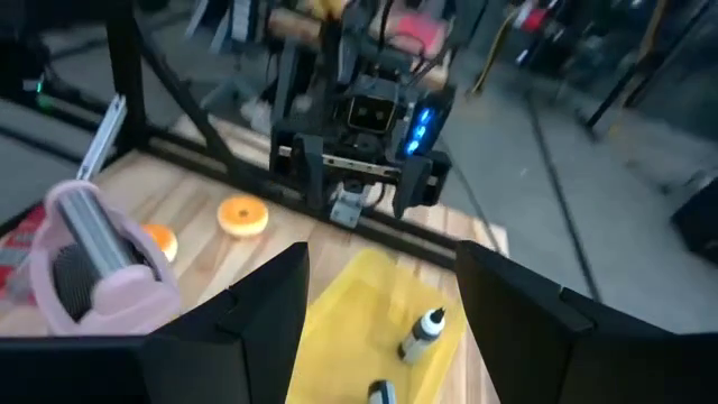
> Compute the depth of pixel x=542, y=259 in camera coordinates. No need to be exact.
Roughly 216 cm from the viewpoint.
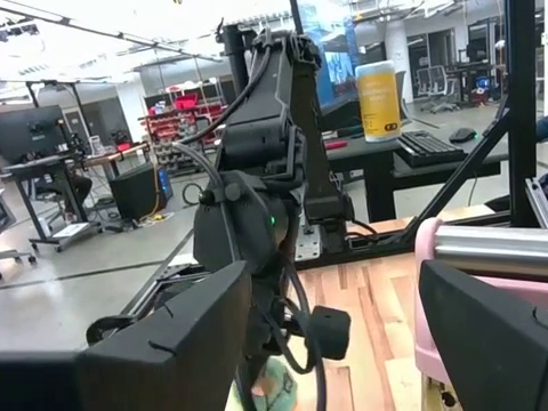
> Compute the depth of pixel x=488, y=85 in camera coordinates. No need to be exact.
Roughly 470 cm from the viewpoint.
